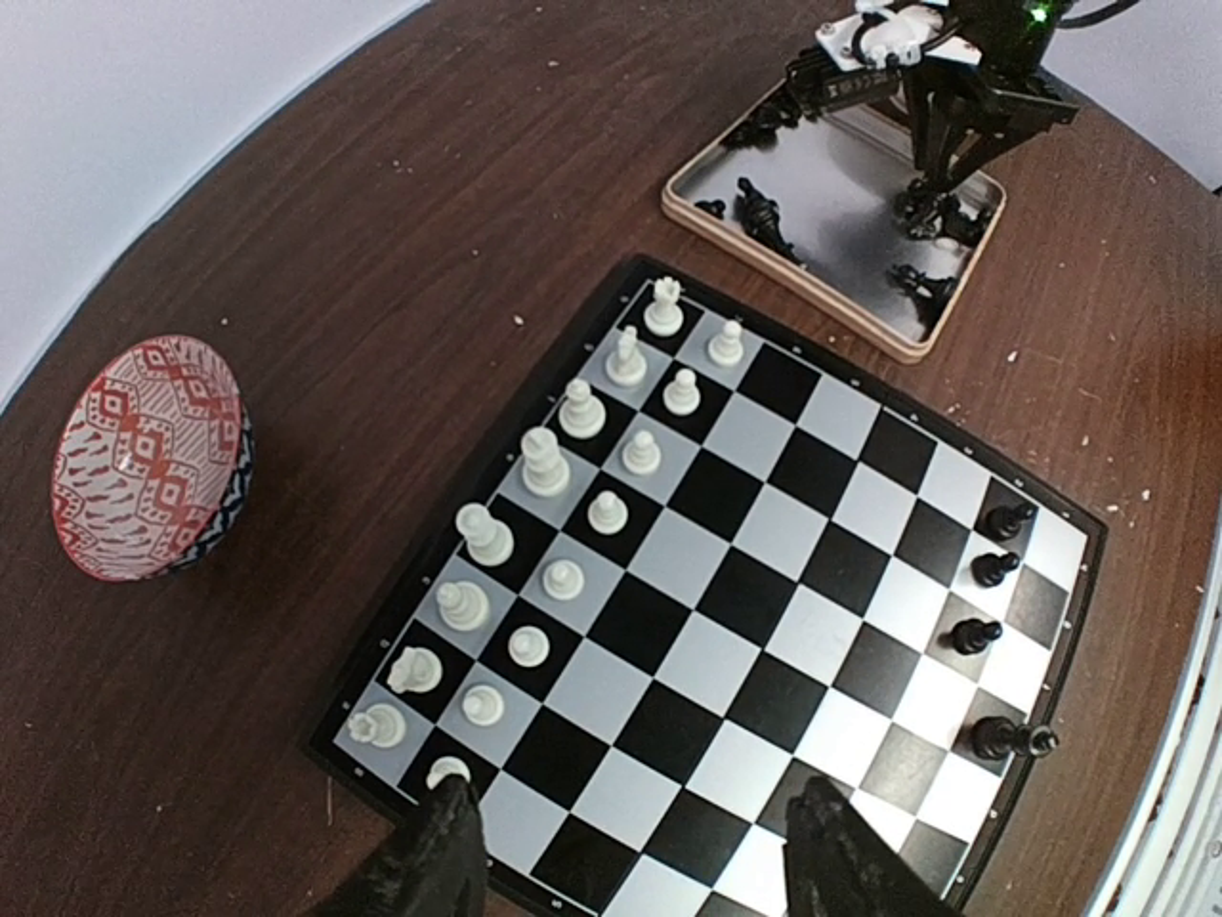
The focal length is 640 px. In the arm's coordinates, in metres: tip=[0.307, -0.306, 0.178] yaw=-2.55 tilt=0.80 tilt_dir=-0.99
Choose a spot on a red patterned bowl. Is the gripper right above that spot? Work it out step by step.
Red patterned bowl: at (146, 459)
Going straight down, the gripper lands at: (629, 757)
Gap right in the image ≈ -0.252 m
Gap up in the image ≈ 0.121 m
Image right, in the arm's axes = (cos(yaw), sin(yaw)) = (cos(-2.55), sin(-2.55)) = (-0.830, -0.558)
Image up, in the arm's axes = (-sin(yaw), cos(yaw)) = (0.558, -0.830)
Move = gap right × image right + gap up × image up = -0.252 × (-0.830, -0.558) + 0.121 × (0.558, -0.830) = (0.277, 0.040) m
Goal = tip + move = (0.307, -0.306) + (0.277, 0.040) = (0.584, -0.266) m
Length of the move = √(0.277² + 0.040²) = 0.280 m
Lined up (within 0.02 m)? 0.280 ≥ 0.02, so no
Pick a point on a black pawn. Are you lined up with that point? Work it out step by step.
Black pawn: at (974, 635)
Going straight down, the gripper lands at: (629, 757)
Gap right in the image ≈ 0.146 m
Gap up in the image ≈ 0.042 m
Image right, in the arm's axes = (cos(yaw), sin(yaw)) = (cos(-2.55), sin(-2.55)) = (-0.830, -0.558)
Image up, in the arm's axes = (-sin(yaw), cos(yaw)) = (0.558, -0.830)
Move = gap right × image right + gap up × image up = 0.146 × (-0.830, -0.558) + 0.042 × (0.558, -0.830) = (-0.098, -0.116) m
Goal = tip + move = (0.307, -0.306) + (-0.098, -0.116) = (0.209, -0.422) m
Length of the move = √((-0.098)² + (-0.116)²) = 0.152 m
Lined up (within 0.02 m)? 0.152 ≥ 0.02, so no
